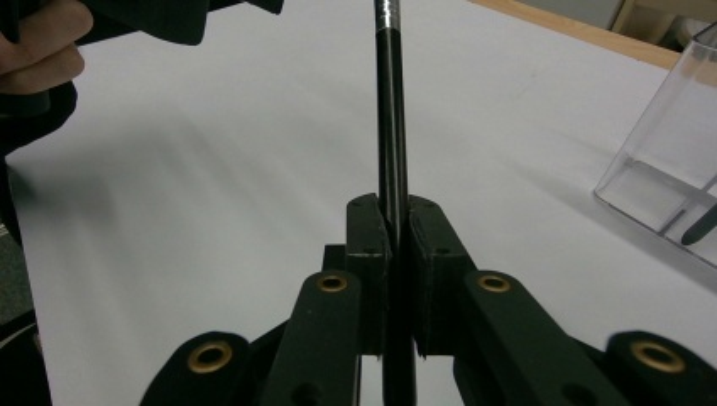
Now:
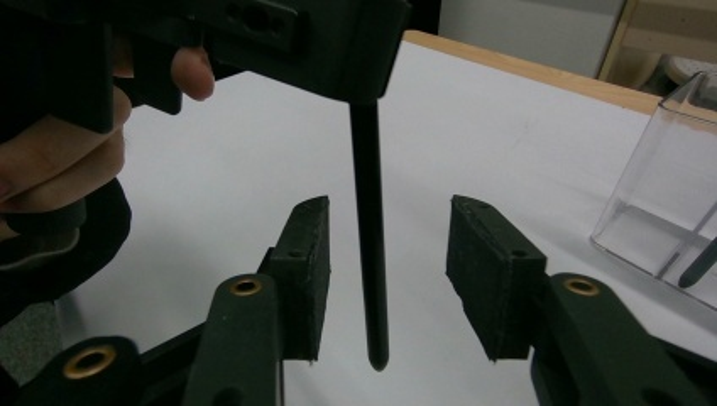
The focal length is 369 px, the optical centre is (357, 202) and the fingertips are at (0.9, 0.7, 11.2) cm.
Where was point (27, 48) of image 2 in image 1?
out of view
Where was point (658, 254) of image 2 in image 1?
[663, 211]
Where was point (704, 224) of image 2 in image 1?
[714, 182]
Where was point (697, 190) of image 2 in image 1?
[708, 147]
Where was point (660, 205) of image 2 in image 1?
[669, 162]
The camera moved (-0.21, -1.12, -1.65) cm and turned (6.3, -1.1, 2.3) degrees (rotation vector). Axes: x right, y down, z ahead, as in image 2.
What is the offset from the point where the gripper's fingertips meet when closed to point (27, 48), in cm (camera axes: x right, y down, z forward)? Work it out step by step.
Same point in image 1: out of view, so can't triangulate
Depth ≈ 10.7 cm
Right of the camera = (x − centre x) × depth ÷ focal length = (27 − 357) × 10.7 ÷ 369 = -9.6 cm
Down from the camera = (y − centre y) × depth ÷ focal length = (48 − 202) × 10.7 ÷ 369 = -4.5 cm
From the fingertips = (right, down, depth) − fingertips = (-9.6, -4.5, 10.7) − (0.9, 0.7, 11.2) = (-10.5, -5.2, -0.5) cm
Is that point where the fingertips would close? no
